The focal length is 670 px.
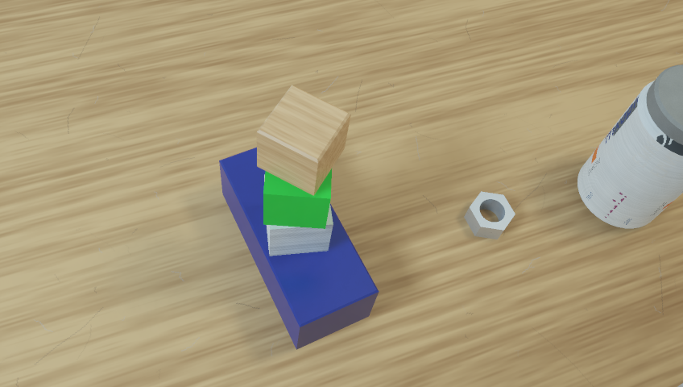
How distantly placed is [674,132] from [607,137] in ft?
0.240

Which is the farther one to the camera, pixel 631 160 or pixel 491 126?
pixel 491 126

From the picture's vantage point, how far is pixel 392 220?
1.760 feet

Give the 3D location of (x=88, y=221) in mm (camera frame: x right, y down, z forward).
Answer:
(-192, 21, 510)

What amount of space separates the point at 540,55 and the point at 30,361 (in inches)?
19.93

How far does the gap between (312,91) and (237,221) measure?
5.77 inches

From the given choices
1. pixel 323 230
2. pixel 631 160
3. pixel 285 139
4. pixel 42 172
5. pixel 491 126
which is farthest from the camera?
pixel 491 126

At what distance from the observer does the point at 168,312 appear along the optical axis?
0.481 meters

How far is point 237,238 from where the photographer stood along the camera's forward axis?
20.28 inches

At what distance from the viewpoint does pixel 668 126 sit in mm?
451

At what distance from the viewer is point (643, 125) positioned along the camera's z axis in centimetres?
46.7

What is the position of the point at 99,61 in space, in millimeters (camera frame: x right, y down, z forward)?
(-211, -115, 585)

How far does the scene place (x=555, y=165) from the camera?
0.579m

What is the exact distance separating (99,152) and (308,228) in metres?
0.215

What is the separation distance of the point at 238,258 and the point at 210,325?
0.055 meters

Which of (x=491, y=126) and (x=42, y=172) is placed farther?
(x=491, y=126)

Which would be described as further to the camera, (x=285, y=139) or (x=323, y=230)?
(x=323, y=230)

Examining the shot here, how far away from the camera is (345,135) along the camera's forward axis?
389 mm

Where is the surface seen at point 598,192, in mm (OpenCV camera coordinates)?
(205, -1, 534)

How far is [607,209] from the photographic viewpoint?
21.12 inches

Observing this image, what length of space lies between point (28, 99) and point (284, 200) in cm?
29.3

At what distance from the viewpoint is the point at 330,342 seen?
1.583 ft

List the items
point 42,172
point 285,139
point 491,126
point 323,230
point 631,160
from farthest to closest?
1. point 491,126
2. point 42,172
3. point 631,160
4. point 323,230
5. point 285,139
